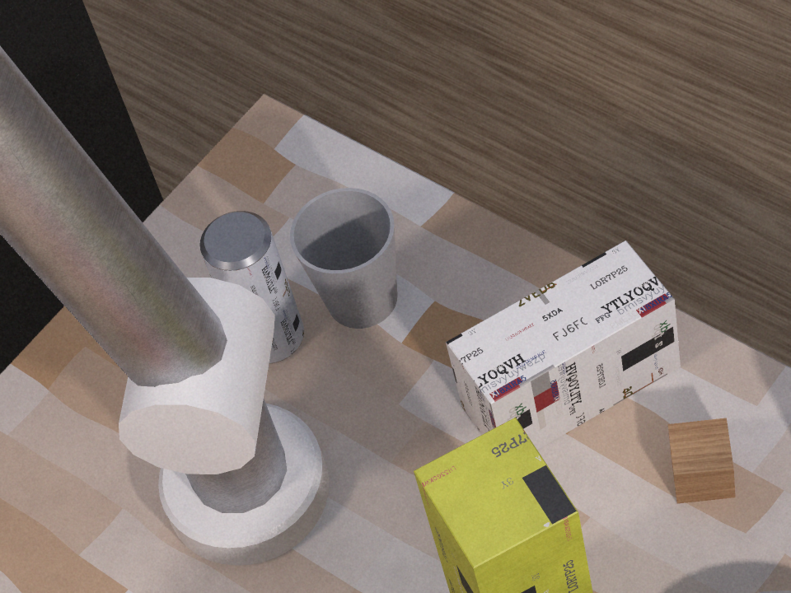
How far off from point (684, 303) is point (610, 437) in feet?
3.20

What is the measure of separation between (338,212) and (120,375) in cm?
21.3

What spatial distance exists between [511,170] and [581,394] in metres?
1.15

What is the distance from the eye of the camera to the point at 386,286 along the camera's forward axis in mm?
1629

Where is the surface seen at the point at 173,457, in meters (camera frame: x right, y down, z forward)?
(-0.150, 0.109, 1.455)

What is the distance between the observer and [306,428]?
1.58 m

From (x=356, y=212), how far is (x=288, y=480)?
22.0 centimetres

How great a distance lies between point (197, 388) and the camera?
1404 millimetres

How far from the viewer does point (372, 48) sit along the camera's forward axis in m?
2.83

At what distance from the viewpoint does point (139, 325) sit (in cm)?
135.8

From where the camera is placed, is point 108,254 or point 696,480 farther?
point 696,480

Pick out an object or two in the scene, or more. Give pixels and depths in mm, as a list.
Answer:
- can (256,269): 1558 mm
- box (568,348): 1514 mm

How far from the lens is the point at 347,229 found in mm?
1655

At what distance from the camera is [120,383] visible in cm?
166.9

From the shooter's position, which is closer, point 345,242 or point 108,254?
point 108,254

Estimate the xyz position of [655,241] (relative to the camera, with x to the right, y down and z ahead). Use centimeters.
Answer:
(31.1, -6.6, 258.3)

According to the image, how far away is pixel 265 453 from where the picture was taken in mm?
1511

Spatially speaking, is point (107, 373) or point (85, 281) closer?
point (85, 281)
